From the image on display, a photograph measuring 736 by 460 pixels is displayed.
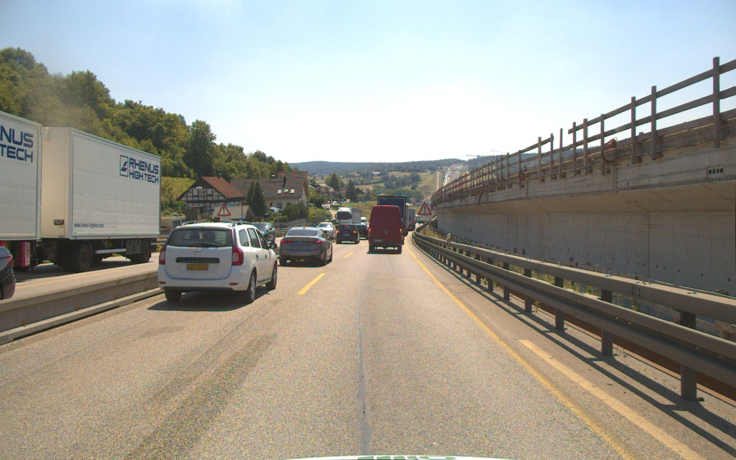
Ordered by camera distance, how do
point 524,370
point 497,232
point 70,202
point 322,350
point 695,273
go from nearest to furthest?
point 524,370
point 322,350
point 695,273
point 70,202
point 497,232

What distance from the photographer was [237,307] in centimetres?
1165

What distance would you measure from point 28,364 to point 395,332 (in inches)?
183

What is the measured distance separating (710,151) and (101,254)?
17540 millimetres

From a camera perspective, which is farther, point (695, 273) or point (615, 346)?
point (695, 273)

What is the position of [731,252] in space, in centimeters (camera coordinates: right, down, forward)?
(809, 56, 1400)

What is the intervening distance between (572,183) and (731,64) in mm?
9723

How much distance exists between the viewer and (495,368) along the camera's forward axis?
6867mm

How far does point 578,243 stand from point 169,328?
61.3 ft

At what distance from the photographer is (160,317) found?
33.2 feet

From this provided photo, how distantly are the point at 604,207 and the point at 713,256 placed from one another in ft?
20.2

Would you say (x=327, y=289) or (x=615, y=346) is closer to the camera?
(x=615, y=346)

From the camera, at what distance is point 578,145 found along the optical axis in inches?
812

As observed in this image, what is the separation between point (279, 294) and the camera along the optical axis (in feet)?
45.3

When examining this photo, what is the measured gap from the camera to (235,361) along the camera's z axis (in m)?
6.95

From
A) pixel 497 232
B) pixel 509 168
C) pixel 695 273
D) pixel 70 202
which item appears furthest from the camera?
pixel 497 232

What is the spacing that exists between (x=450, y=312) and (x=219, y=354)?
496 centimetres

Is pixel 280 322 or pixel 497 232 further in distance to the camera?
pixel 497 232

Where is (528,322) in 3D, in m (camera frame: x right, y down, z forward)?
(2.53, 1.51, 10.14)

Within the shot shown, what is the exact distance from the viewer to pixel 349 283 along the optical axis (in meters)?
16.5

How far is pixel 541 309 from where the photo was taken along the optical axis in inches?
506

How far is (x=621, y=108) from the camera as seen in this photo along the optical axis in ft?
55.9

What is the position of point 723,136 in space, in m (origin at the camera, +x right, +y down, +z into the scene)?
(7.01, -1.71, 12.40)
